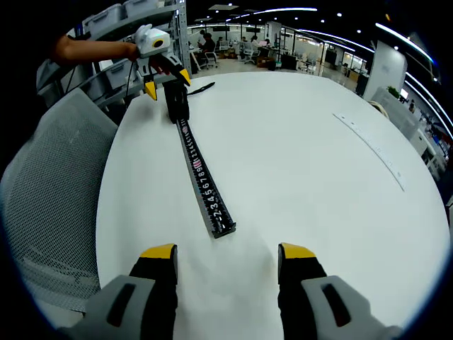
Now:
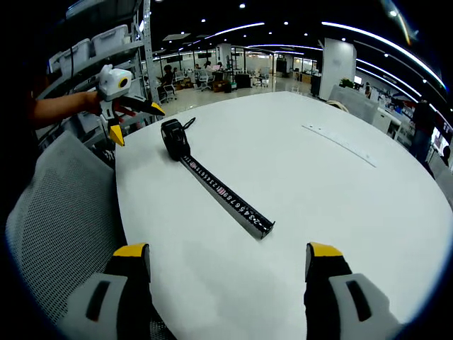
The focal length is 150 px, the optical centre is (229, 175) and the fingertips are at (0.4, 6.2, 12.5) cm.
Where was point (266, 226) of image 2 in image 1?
[226, 223]
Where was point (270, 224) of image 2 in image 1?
[231, 223]
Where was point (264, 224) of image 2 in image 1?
[224, 220]
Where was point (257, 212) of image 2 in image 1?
[222, 202]
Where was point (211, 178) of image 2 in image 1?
[194, 147]
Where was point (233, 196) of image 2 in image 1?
[206, 173]
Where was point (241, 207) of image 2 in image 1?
[208, 190]
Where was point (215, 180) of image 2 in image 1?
[196, 150]
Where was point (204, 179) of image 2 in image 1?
[188, 147]
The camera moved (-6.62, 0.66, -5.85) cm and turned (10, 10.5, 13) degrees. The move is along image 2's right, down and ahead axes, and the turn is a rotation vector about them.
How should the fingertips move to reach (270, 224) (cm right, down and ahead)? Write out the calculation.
Match in image 1: (231, 223)
Lens distortion: small
Without the rotation = (231, 223) rotated by (-10, -10.5, -13) degrees = (217, 256)
Disparity in x = 217 − 270 = -53 px
Pixels from centre = 217 − 229 = -12 px
Depth = (focal length × move right − pixels from centre × move ahead) / disparity = (150 × (-6.62) − (-12) × (-5.85)) / (-53) = (-993 − 70.2) / (-53) = -1063.2 / (-53) = 20.1 cm
Right of the camera ≈ 6.0 cm
Down from the camera ≈ 7.0 cm
Offset = (right, down, depth) − fingertips = (6.0, 7.0, 20.1) − (0.4, 6.2, 12.5) = (5.6, 0.8, 7.6) cm
Between the fingers? no
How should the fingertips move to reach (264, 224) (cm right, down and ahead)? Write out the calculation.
Match in image 1: (224, 220)
Lens distortion: small
Without the rotation = (224, 220) rotated by (-10, -10.5, -13) degrees = (209, 255)
Disparity in x = 209 − 264 = -55 px
Pixels from centre = 209 − 229 = -20 px
Depth = (focal length × move right − pixels from centre × move ahead) / disparity = (150 × (-6.62) − (-20) × (-5.85)) / (-55) = (-993 − 117) / (-55) = -1110 / (-55) = 20.2 cm
Right of the camera ≈ 5.1 cm
Down from the camera ≈ 7.0 cm
Offset = (right, down, depth) − fingertips = (5.1, 7.0, 20.2) − (0.4, 6.2, 12.5) = (4.7, 0.8, 7.7) cm
Between the fingers? no
